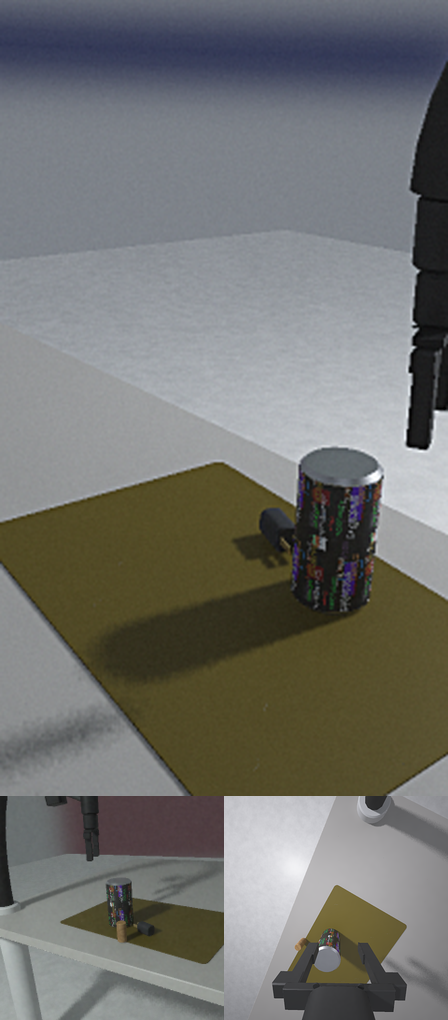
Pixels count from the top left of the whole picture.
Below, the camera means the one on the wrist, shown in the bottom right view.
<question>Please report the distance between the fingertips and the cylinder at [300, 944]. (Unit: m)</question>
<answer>0.20 m in a straight line.</answer>
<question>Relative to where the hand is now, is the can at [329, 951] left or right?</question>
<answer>Looks like left.</answer>
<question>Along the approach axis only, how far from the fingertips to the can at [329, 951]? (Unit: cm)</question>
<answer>Around 5 cm forward.</answer>
